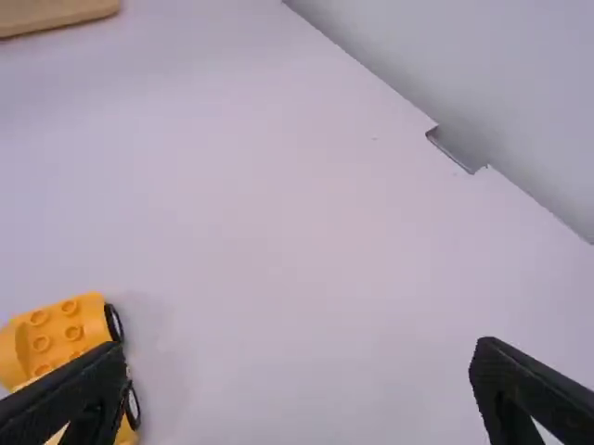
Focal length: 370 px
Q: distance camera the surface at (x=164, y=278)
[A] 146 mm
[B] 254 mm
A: [B] 254 mm
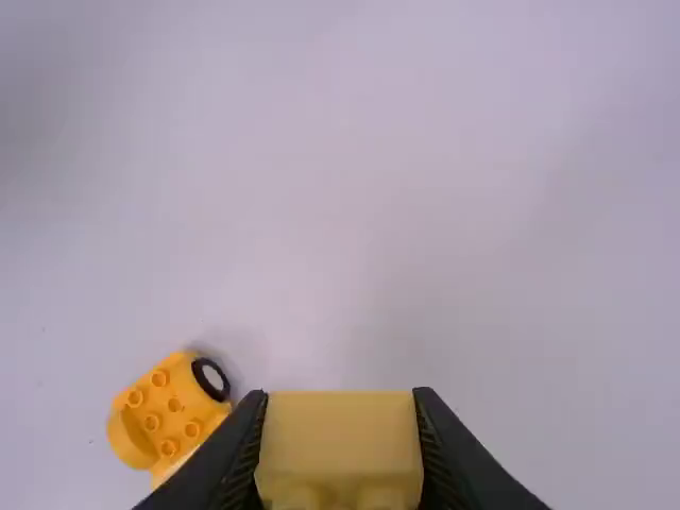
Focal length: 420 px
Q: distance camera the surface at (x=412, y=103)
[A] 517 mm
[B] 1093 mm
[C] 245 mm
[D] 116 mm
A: [C] 245 mm
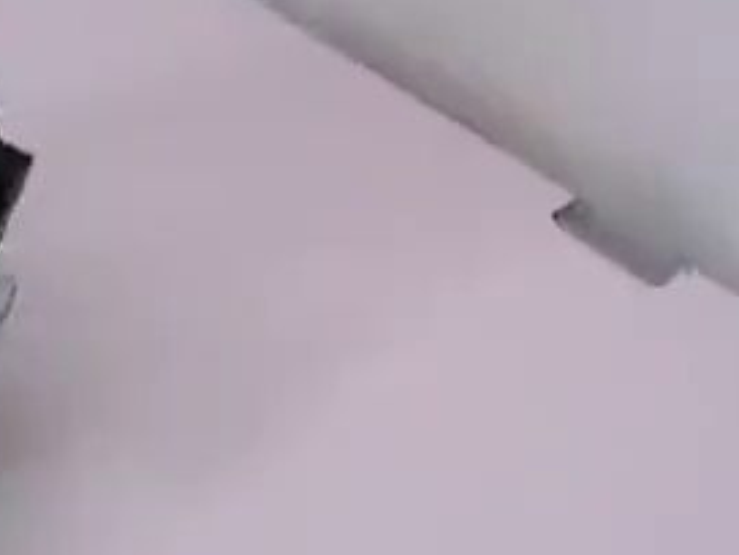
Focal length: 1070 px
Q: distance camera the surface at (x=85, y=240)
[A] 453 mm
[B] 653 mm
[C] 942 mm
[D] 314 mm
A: [A] 453 mm
